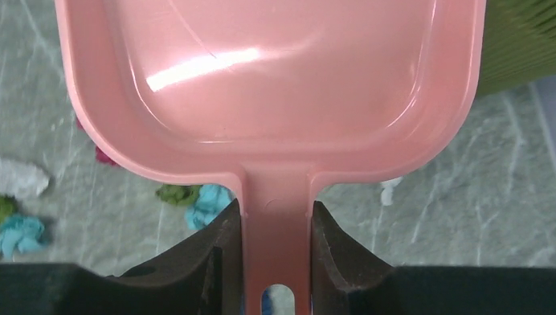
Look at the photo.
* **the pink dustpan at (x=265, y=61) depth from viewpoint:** 14.0 centimeters
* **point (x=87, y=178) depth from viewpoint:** 37.0 centimeters
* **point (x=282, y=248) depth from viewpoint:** 12.5 centimeters
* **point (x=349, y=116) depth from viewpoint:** 14.5 centimeters
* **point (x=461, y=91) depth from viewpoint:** 11.9 centimeters
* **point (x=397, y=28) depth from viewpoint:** 13.8 centimeters
